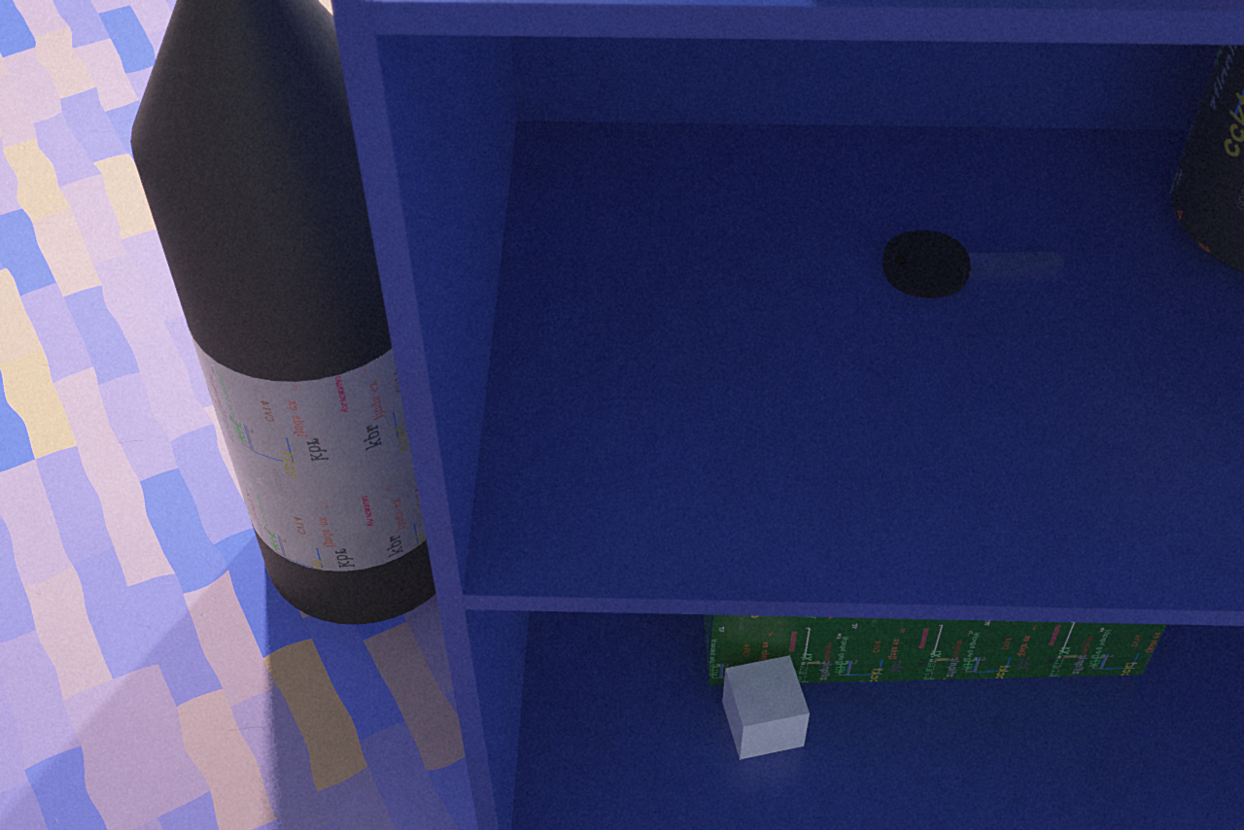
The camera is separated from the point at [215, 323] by fifty-one centimetres.
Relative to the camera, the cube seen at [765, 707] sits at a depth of fifty-eight centimetres.
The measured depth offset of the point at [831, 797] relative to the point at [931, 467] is fourteen centimetres.
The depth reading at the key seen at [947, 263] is fifty centimetres.
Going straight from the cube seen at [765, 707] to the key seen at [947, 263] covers nineteen centimetres.
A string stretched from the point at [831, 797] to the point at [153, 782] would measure twenty-six centimetres.
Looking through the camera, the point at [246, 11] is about forty-five centimetres away.
